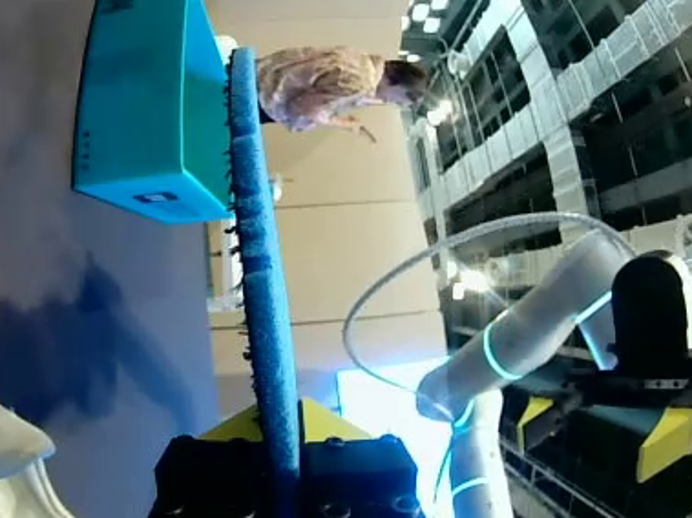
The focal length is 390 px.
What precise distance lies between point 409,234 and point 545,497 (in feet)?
17.958

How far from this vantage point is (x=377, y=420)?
1.778 metres

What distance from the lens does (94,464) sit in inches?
13.06

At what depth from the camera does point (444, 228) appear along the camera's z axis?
6.885m

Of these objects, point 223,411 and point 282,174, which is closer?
point 223,411

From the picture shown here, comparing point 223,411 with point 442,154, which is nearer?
point 223,411

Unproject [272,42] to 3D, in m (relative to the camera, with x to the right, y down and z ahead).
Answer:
(-0.465, -1.505, 2.348)

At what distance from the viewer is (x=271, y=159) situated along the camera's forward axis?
8.389 feet

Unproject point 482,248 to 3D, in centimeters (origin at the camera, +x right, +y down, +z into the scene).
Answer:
(236.8, -16.2, 636.8)

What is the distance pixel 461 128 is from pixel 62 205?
6.799 metres

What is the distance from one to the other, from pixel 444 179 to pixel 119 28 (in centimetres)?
699.4

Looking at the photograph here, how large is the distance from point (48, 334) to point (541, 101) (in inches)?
217.79

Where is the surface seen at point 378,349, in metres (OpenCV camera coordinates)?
(0.207, 0.547, 2.302)

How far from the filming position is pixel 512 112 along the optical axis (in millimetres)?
5149

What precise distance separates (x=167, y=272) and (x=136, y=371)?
0.780ft

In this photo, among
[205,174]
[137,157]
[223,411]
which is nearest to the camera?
[137,157]

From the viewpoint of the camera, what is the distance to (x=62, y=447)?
0.279 m

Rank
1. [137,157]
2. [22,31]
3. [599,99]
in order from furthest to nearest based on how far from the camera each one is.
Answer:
1. [599,99]
2. [137,157]
3. [22,31]

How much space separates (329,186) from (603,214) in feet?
11.925

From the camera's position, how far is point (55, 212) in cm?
31.9

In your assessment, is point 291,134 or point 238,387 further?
point 291,134

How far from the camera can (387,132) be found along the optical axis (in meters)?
2.741

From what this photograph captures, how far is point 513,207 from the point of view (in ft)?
18.418
